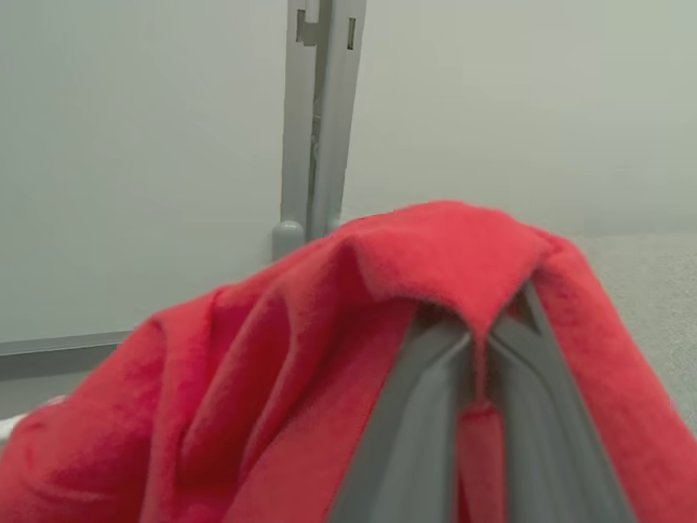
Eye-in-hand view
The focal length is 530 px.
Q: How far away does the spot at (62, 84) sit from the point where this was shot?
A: About 593 mm from the camera.
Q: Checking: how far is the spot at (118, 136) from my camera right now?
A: 636 mm.
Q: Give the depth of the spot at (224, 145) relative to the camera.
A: Depth: 666 mm.
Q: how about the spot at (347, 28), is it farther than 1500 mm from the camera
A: nope
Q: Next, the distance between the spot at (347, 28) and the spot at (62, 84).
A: Just about 304 mm.
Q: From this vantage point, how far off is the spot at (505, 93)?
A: Somewhere near 692 mm.
